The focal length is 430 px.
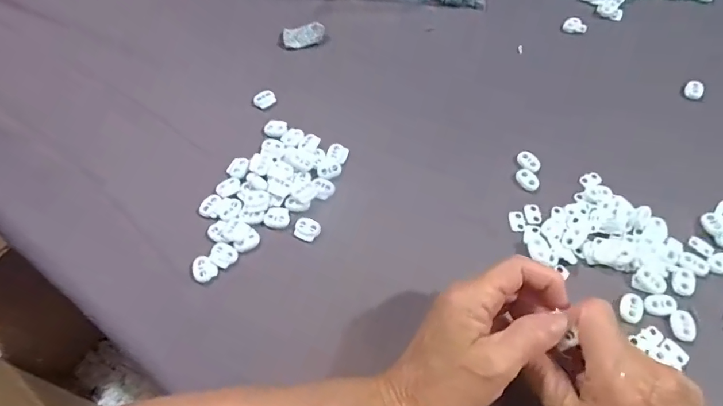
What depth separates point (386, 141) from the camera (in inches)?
27.16

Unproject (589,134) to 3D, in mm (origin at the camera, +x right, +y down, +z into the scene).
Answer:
(356, -107, 671)

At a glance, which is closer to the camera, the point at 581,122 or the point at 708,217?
the point at 708,217

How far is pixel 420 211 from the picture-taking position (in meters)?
0.725

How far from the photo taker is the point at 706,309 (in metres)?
0.327

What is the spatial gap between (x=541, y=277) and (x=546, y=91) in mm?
516

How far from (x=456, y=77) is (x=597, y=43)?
0.697ft

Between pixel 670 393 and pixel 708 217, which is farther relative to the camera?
pixel 708 217

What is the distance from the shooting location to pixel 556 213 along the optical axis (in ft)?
1.225

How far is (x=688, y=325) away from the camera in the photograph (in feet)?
1.034

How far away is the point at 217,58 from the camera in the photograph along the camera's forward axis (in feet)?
2.311

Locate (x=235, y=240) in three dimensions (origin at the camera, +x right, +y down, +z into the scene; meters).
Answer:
(-0.107, 0.032, 0.367)

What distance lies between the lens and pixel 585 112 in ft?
2.197

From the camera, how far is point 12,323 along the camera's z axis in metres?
0.708

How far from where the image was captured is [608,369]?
0.232 meters

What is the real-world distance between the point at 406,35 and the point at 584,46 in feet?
0.896

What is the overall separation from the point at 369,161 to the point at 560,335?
46.5 centimetres

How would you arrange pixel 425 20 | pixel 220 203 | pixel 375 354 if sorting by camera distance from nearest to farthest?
pixel 375 354, pixel 220 203, pixel 425 20

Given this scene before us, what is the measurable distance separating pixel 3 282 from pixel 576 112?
907 mm

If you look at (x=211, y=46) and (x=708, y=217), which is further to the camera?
(x=211, y=46)

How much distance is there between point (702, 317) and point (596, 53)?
46.4 centimetres

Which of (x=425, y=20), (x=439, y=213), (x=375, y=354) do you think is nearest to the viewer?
(x=375, y=354)

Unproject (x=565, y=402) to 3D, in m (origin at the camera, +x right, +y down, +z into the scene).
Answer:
(0.117, 0.114, 0.247)
